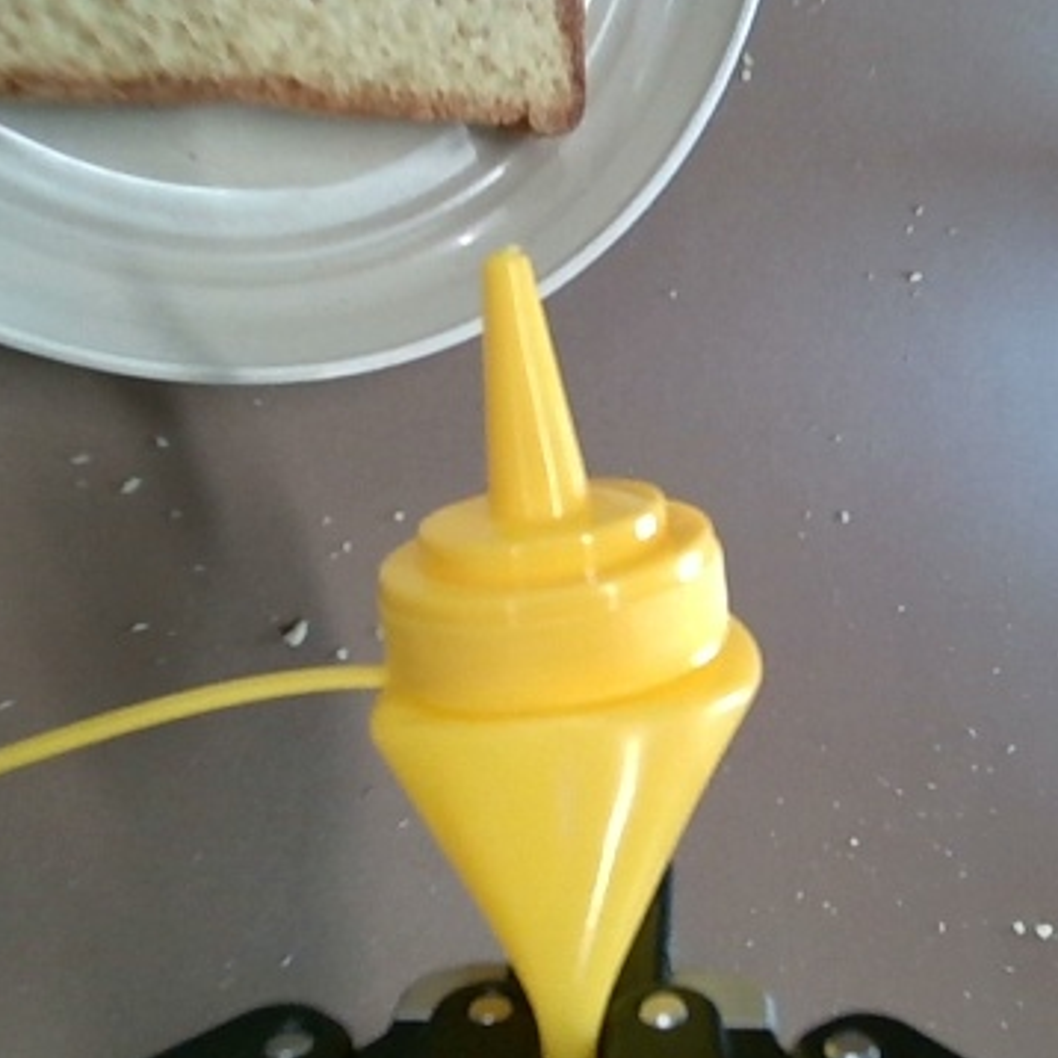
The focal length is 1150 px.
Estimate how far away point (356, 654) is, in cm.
24.5
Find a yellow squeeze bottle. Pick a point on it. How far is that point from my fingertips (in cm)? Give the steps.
Where the fingertips would meet: at (611, 927), depth ≈ 16.4 cm
Yellow squeeze bottle: at (571, 669), depth ≈ 11.5 cm
Forward = object depth - fingertip depth = 11.5 - 16.4 = -4.9 cm
Right of the fingertips ≈ -0.1 cm
Down from the fingertips ≈ -4.4 cm
Distance = √(forward² + right² + down²) = √((-4.9)² + (-0.1)² + (-4.4)²) = 6.6 cm
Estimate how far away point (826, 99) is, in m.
0.275
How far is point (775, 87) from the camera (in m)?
0.266
